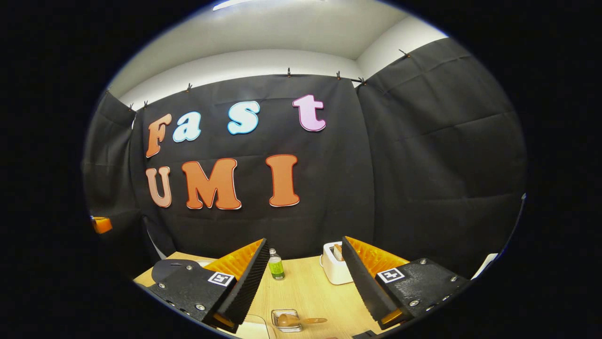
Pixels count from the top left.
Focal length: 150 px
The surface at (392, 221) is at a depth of 28.9 inches.
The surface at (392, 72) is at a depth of 25.1 inches.
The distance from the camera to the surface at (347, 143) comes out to 35.4 inches.
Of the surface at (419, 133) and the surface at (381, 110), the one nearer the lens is the surface at (419, 133).
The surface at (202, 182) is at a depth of 29.2 inches.
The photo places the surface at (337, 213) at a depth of 34.1 inches.
